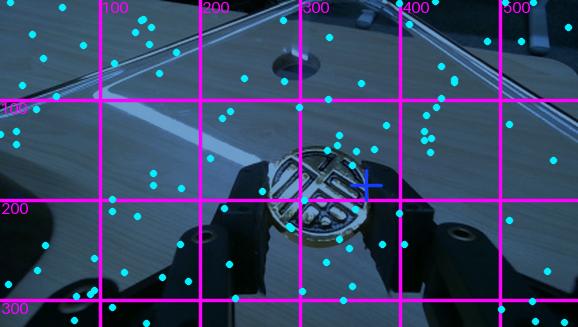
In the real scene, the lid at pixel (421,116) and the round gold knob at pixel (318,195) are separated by 19.9 centimeters, point to point.
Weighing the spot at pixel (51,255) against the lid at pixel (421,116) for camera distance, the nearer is the spot at pixel (51,255).
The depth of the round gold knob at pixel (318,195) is 9.1 centimeters.
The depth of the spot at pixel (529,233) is 18.6 centimeters.
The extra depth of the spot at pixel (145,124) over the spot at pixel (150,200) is 5.0 centimeters.
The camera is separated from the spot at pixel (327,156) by 9.8 centimeters.
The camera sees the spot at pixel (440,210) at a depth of 20.0 centimeters.
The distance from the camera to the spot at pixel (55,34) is 38.5 centimeters.
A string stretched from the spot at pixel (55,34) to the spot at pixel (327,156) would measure 45.9 centimeters.
